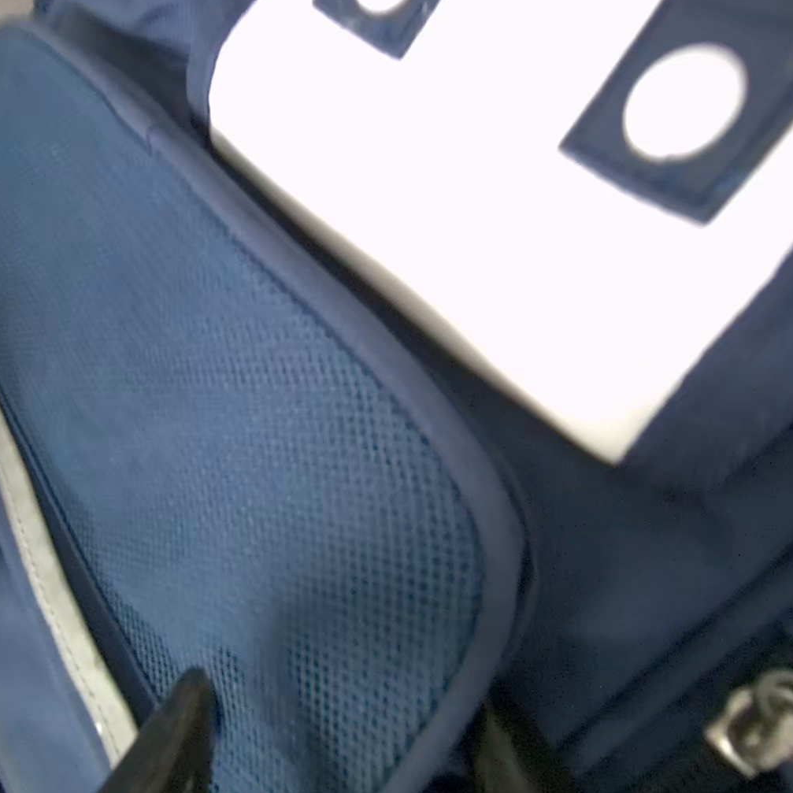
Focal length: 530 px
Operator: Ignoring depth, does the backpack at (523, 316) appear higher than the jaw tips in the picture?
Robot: yes
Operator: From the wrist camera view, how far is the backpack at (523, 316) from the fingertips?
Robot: 6.8 centimeters
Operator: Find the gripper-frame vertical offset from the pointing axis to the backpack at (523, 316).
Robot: up: 6.0 centimeters
